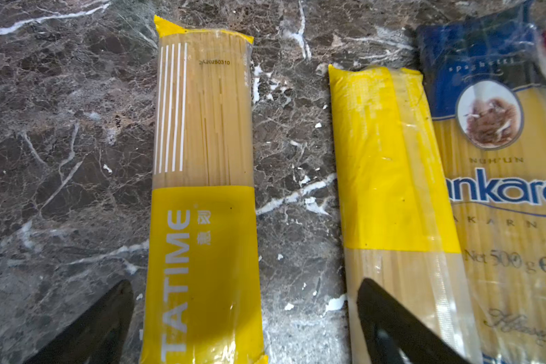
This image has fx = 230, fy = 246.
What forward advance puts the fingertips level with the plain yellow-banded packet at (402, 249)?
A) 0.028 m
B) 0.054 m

B)

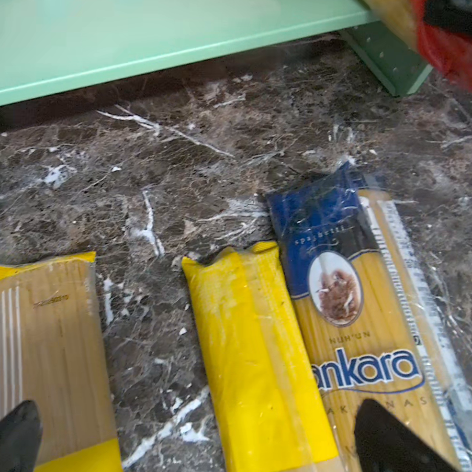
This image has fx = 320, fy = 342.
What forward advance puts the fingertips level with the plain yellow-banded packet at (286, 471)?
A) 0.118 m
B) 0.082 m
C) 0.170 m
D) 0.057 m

D)

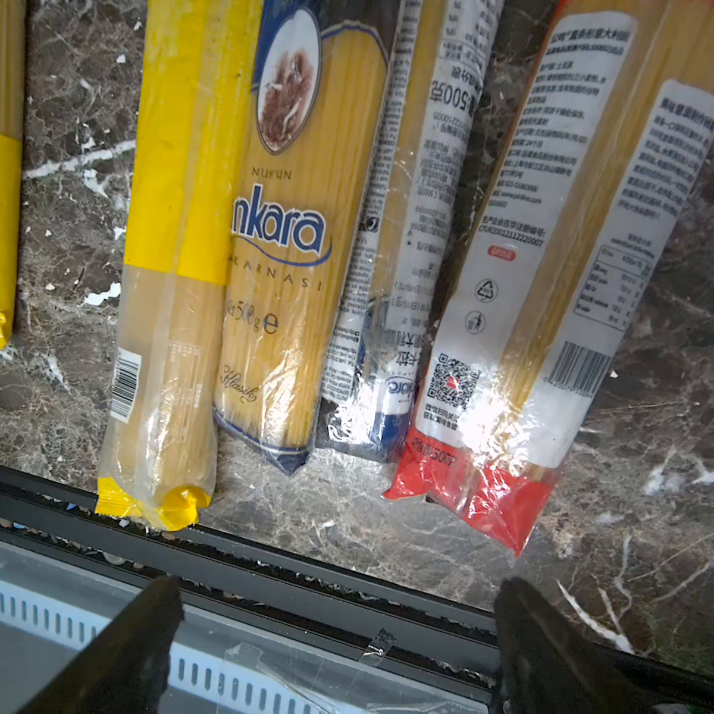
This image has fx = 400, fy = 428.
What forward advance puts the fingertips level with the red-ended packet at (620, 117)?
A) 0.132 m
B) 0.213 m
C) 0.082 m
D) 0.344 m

A)

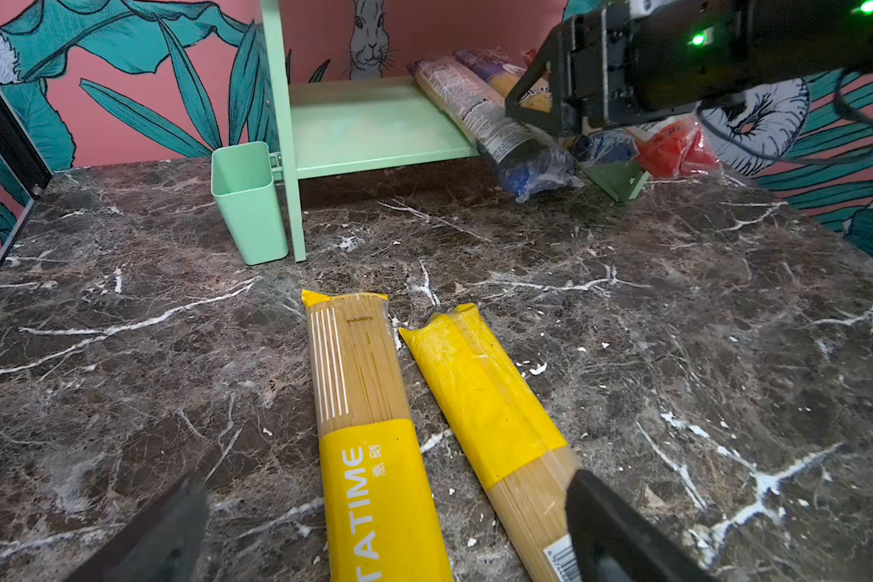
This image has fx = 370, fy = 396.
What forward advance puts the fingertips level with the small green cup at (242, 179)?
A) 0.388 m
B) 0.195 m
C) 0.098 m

A)

